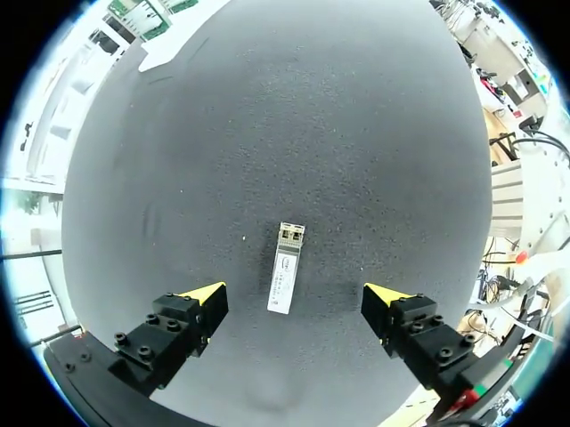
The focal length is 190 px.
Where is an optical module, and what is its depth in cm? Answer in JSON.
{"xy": [285, 268], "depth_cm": 10.4}
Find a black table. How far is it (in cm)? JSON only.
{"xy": [294, 116], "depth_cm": 11.4}
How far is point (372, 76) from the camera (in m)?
0.110
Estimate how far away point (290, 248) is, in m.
0.104
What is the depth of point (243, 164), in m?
0.115
